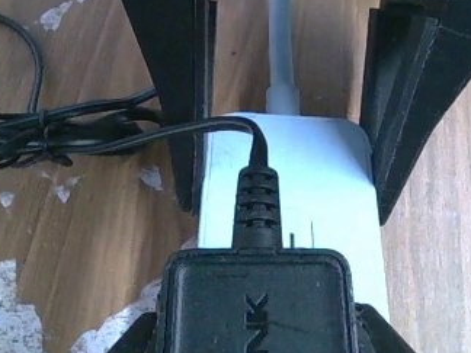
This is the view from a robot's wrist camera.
Should the gripper move to the right or to the left in order to line up with the white power strip at (x=320, y=156)?
Answer:
Right
After the gripper moves 0.03 m in its pointing direction, are the fingertips short of the point level with the white power strip at (x=320, y=156)? (yes/no)
Answer:
Yes
